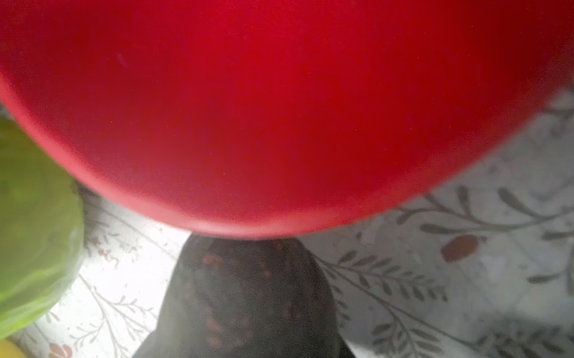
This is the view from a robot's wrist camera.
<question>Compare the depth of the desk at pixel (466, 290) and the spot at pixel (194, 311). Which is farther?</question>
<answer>The desk at pixel (466, 290)</answer>
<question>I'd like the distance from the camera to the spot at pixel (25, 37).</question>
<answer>0.049m</answer>
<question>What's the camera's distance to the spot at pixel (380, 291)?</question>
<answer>0.101m</answer>
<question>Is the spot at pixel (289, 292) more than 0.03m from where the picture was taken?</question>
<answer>Yes</answer>
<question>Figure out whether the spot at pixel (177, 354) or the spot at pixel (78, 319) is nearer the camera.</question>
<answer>The spot at pixel (177, 354)</answer>
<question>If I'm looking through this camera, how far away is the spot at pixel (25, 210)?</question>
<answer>0.069m</answer>
